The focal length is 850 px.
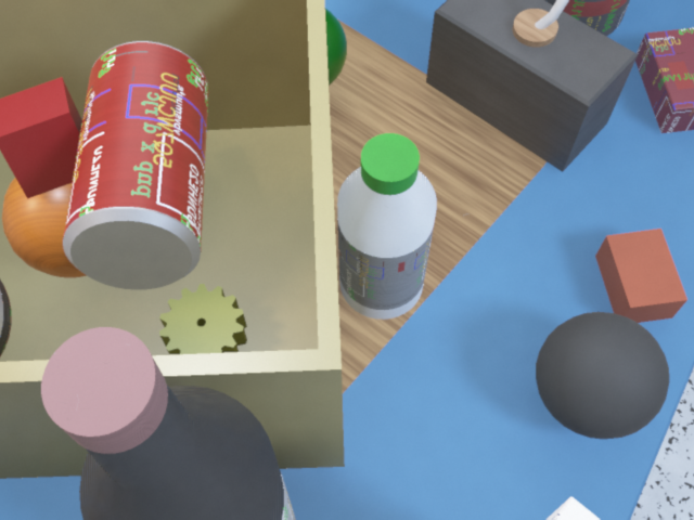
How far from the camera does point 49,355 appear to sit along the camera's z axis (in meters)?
0.538

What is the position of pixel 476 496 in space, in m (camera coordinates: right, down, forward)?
(0.076, 0.139, 0.501)

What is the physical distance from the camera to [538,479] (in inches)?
19.90

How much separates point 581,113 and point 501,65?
0.062 meters

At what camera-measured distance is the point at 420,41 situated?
66.0 cm

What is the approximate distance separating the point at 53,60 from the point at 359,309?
25.7cm

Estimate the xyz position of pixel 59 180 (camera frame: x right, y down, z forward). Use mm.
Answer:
(-157, -43, 453)

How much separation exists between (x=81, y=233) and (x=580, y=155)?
0.370 metres

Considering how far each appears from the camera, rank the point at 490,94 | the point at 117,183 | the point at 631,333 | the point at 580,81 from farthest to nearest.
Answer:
the point at 490,94 → the point at 580,81 → the point at 631,333 → the point at 117,183

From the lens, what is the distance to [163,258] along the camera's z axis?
0.408m

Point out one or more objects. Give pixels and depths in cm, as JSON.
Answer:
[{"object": "block", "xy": [38, 135], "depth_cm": 43.3}, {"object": "bottle", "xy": [385, 229], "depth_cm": 45.6}, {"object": "gear", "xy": [203, 323], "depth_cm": 53.4}]

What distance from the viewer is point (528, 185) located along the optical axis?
59.9cm

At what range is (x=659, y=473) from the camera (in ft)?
3.887

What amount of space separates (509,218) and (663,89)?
14.5 cm

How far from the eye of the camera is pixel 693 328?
549 millimetres

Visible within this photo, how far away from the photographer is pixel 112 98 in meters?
0.424

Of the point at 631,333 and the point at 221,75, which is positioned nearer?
the point at 631,333

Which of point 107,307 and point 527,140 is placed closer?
point 107,307
